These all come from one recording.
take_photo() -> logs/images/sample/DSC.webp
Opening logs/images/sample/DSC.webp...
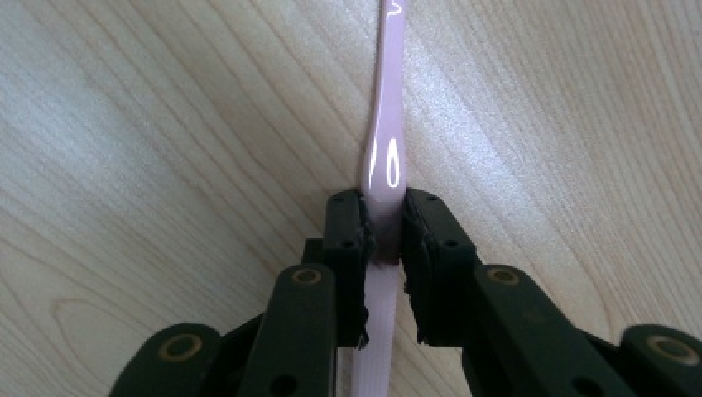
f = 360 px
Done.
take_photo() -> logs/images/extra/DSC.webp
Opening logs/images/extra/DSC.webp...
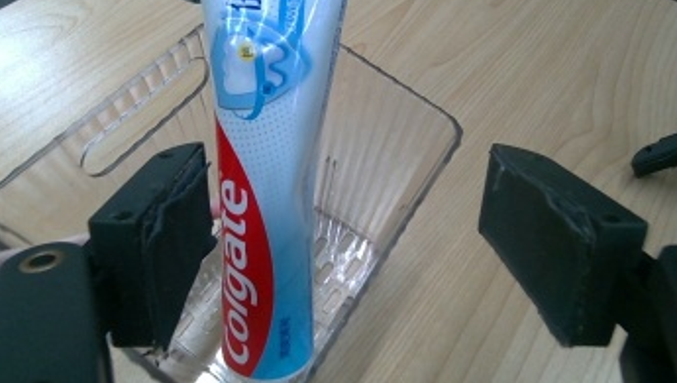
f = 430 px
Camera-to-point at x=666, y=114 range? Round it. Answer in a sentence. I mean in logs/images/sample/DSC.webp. Looking through the camera, the point at x=666, y=114 is about 0.11 metres away.
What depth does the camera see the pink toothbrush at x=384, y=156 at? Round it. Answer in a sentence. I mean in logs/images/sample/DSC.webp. The pink toothbrush at x=384, y=156 has a depth from the camera of 0.10 metres.
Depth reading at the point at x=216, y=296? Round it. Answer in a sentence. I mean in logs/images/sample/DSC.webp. The point at x=216, y=296 is at a depth of 0.11 metres.
